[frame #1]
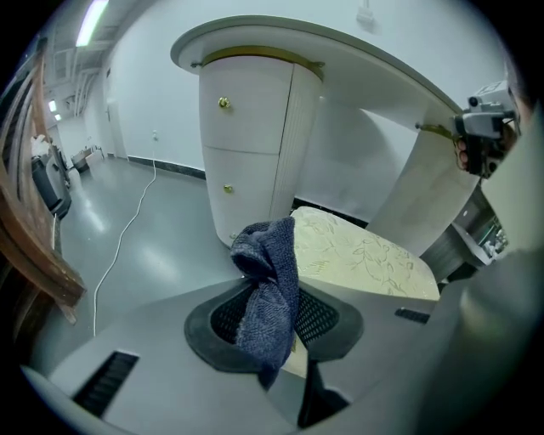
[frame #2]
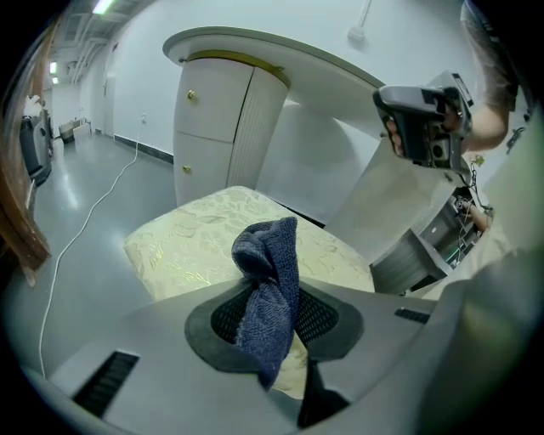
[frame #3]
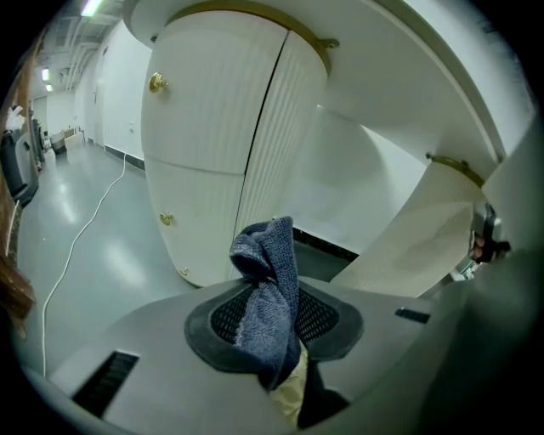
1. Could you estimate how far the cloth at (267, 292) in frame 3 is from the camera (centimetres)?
Depth: 8.2 centimeters.
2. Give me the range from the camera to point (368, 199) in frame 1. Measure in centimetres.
The depth is 73.6 centimeters.
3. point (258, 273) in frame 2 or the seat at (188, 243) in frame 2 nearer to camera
Looks like point (258, 273) in frame 2.
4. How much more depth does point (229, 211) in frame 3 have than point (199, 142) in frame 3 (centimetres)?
That's about 8.8 centimeters.
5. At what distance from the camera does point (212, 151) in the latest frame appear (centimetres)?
Maybe 15.6 centimeters.
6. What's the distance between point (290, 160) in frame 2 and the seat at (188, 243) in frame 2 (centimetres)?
approx 78.4 centimeters
